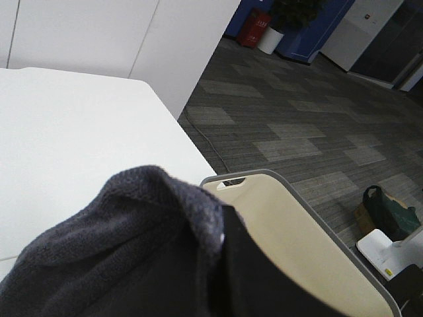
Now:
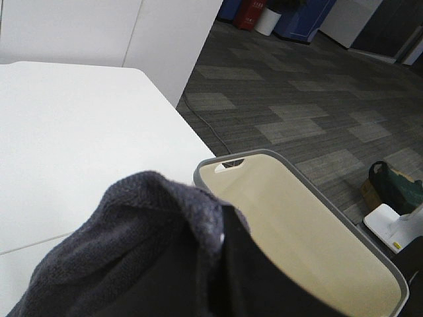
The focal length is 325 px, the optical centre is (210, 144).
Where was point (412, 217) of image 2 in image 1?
[405, 244]
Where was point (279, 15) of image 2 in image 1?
[282, 35]
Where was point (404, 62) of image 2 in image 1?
[401, 88]
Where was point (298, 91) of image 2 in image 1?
[297, 111]
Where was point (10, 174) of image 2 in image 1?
[13, 179]
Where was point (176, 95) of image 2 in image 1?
[178, 108]
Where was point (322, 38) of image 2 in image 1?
[323, 60]
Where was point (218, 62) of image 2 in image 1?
[220, 77]
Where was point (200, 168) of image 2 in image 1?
[203, 185]
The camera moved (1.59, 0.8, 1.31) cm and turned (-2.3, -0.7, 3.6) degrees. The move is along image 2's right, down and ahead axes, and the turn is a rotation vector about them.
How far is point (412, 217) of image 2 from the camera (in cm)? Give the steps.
Same point in image 1: (405, 244)
Lens distortion: small
Corrected for the turn = (405, 244) rotated by (2.3, 0.7, -3.6) degrees = (414, 218)
Disparity in x = 414 − 412 = 2 px, too small to triangulate
Depth ≈ 220.3 cm
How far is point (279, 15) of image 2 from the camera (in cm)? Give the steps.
Same point in image 1: (282, 35)
Lens distortion: small
Corrected for the turn = (282, 35) rotated by (2.3, 0.7, -3.6) degrees = (280, 15)
Disparity in x = 280 − 279 = 1 px, too small to triangulate
Depth ≈ 561.0 cm
